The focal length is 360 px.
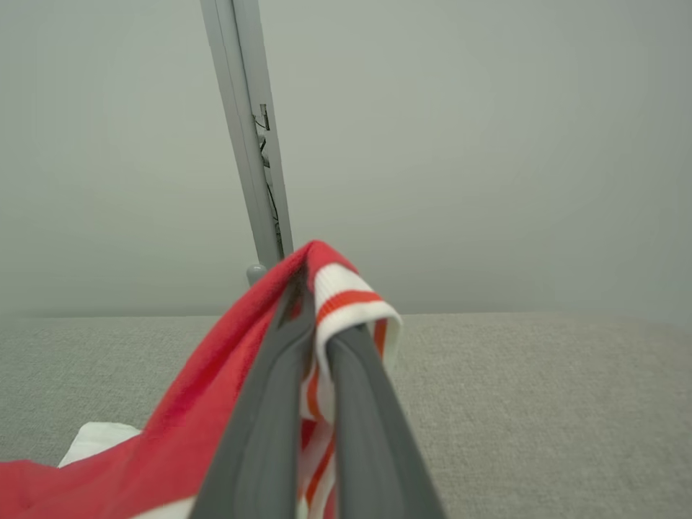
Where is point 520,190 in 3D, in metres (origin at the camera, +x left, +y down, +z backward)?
(-0.242, -0.097, -0.503)

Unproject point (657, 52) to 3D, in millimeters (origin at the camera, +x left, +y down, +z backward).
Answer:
(-356, -236, -400)

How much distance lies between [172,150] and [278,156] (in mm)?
152

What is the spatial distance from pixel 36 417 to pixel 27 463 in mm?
40

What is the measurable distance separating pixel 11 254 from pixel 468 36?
811mm

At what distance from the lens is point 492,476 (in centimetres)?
20.7

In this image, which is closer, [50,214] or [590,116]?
[590,116]

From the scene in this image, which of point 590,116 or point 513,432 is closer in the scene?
point 513,432

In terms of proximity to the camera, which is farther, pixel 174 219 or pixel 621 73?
pixel 174 219

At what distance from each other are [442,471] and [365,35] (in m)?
0.428

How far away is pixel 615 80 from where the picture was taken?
1.374 ft

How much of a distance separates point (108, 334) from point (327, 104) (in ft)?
1.182

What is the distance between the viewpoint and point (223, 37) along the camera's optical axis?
40.5 centimetres

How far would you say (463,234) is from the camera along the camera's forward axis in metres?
0.546

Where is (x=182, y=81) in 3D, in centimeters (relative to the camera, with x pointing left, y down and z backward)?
(20.9, -22.8, -43.0)

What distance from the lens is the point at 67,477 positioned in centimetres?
20.0

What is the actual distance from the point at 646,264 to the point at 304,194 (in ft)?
1.778

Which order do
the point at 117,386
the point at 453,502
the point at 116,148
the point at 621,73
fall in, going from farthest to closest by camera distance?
1. the point at 116,148
2. the point at 621,73
3. the point at 117,386
4. the point at 453,502

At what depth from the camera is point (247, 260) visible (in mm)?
586

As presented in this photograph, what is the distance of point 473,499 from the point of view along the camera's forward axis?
0.196 m

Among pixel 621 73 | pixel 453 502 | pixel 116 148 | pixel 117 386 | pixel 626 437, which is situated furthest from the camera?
pixel 116 148

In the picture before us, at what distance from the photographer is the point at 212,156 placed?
0.486 meters

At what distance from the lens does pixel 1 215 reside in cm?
54.2
